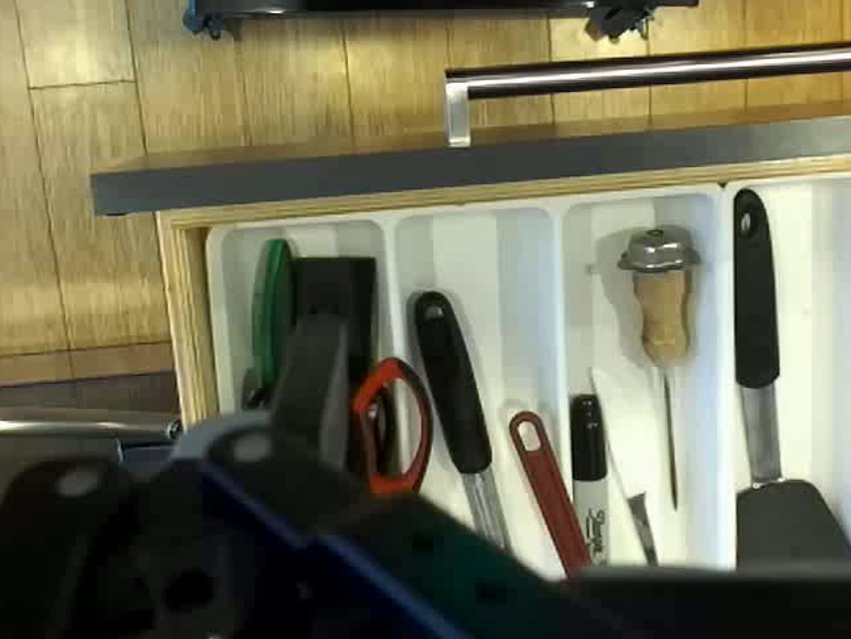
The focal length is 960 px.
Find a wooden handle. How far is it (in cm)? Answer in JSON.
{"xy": [659, 288], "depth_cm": 55.1}
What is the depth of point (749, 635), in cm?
8.8
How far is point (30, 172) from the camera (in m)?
1.32
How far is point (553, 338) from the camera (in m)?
0.58
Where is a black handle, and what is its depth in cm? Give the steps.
Location: (444, 354)
Opposite edges: (428, 291), (473, 473)
Size in the image = √((473 - 428)² + (473 - 291)²) = 187 px
Real size ≈ 11.2 cm
Distance from the camera = focal length × real size / size in the image = 960 × 11.2 / 187 = 57.5 cm
